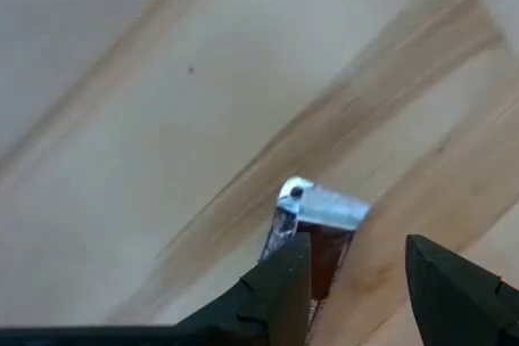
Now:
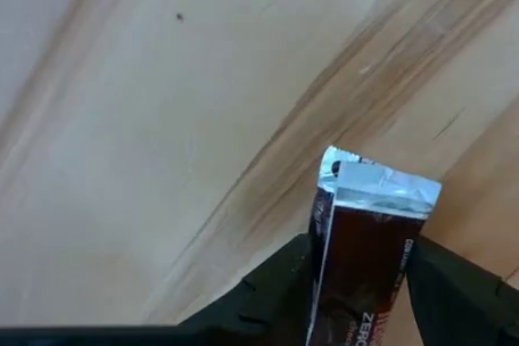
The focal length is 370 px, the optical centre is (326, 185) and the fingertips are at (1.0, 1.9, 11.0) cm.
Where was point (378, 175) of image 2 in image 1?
[325, 199]
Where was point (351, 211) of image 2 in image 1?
[310, 224]
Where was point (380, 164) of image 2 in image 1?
[330, 190]
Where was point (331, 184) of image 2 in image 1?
[293, 205]
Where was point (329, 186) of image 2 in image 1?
[290, 206]
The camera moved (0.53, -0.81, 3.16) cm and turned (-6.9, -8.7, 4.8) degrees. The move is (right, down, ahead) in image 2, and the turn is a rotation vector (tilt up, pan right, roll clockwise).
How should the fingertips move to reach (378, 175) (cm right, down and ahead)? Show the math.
In image 1: (325, 199)
Lens distortion: small
Without the rotation = (325, 199) rotated by (6.9, 8.7, -4.8) degrees = (381, 152)
Shift in y = 152 − 175 = -23 px
Pixels from centre = 152 − 185 = -33 px
Depth = (focal length × move down − pixels from centre × move ahead) / shift = (370 × (-0.81) − (-33) × 3.16) / (-23) = (-299.7 − (-104.28)) / (-23) = -195.42 / (-23) = 8.5 cm
Right of the camera = (x − centre x) × depth / focal length = (378 − 326) × 8.5 / 370 = 1.2 cm
Down from the camera = (y − centre y) × depth / focal length = (175 − 185) × 8.5 / 370 = -0.2 cm
Offset = (right, down, depth) − fingertips = (1.2, -0.2, 8.5) − (1.0, 1.9, 11.0) = (0.2, -2.1, -2.5) cm
Between the fingers? no
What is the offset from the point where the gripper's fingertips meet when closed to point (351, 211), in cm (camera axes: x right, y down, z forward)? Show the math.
In image 1: (310, 224)
Lens distortion: small
Without the rotation = (310, 224) rotated by (6.9, 8.7, -4.8) degrees = (368, 178)
Shift in y = 178 − 211 = -33 px
Pixels from centre = 178 − 185 = -7 px
Depth = (focal length × move down − pixels from centre × move ahead) / shift = (370 × (-0.81) − (-7) × 3.16) / (-33) = (-299.7 − (-22.12)) / (-33) = -277.58 / (-33) = 8.4 cm
Right of the camera = (x − centre x) × depth / focal length = (351 − 326) × 8.4 / 370 = 0.6 cm
Down from the camera = (y − centre y) × depth / focal length = (211 − 185) × 8.4 / 370 = 0.6 cm
Offset = (right, down, depth) − fingertips = (0.6, 0.6, 8.4) − (1.0, 1.9, 11.0) = (-0.4, -1.3, -2.6) cm
Between the fingers? no
